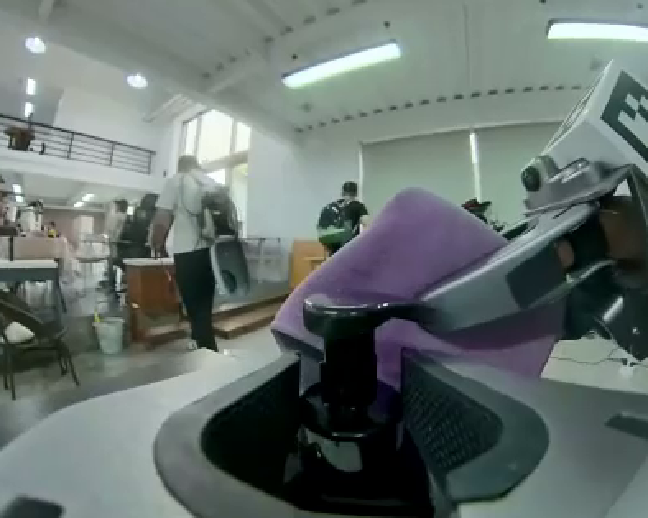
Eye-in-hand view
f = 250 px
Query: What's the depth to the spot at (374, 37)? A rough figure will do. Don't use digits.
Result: One hundred eighty-six centimetres.
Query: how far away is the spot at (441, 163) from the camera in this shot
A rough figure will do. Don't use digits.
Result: Three hundred twenty-six centimetres.
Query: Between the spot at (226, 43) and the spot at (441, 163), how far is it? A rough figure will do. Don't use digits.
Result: Three hundred nineteen centimetres.
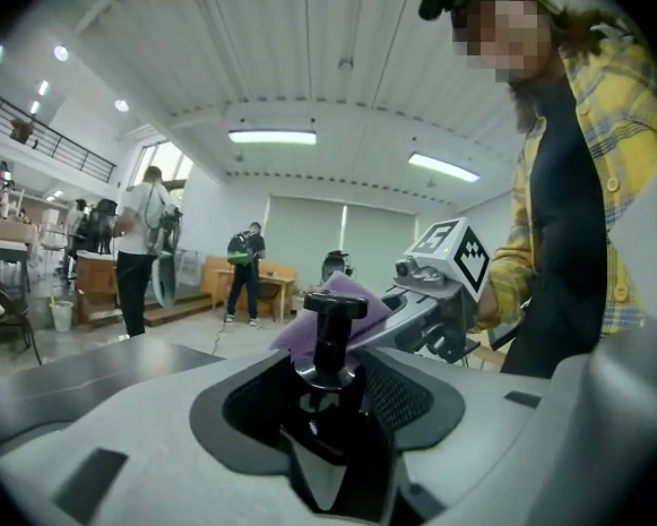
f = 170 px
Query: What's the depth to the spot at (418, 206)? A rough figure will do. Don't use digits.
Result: Three hundred eighty-four centimetres.
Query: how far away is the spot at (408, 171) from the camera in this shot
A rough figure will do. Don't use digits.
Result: Two hundred eighty-five centimetres.
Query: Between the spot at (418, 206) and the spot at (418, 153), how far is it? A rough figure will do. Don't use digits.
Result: Two hundred seventeen centimetres.
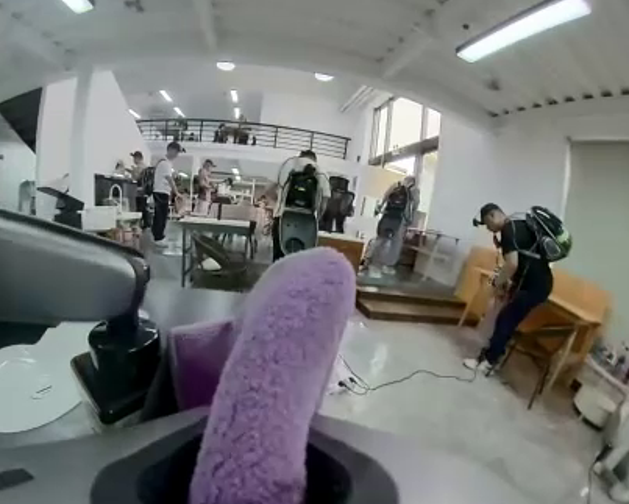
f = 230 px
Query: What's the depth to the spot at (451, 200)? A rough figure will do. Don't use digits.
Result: Three hundred ninety-one centimetres.
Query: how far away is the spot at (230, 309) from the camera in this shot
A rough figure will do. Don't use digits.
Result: Forty centimetres.
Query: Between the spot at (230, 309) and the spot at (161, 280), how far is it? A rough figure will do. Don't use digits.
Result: Two hundred seventy-five centimetres.
